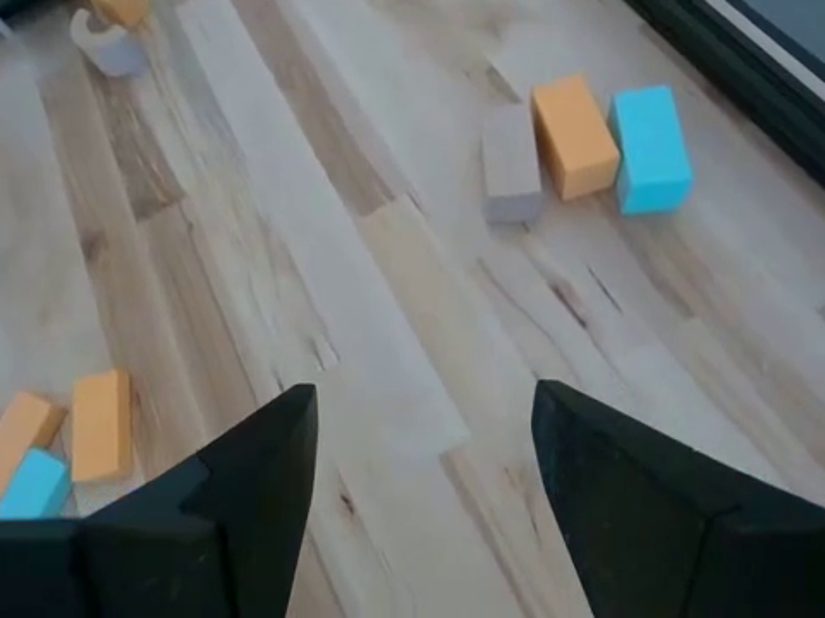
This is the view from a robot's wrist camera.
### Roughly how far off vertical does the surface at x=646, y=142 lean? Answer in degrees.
89

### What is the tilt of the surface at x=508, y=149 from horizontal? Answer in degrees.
3

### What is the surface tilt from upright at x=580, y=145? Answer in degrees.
90

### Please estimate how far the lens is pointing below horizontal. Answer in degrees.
67

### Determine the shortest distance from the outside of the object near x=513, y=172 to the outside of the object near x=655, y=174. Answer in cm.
3.8

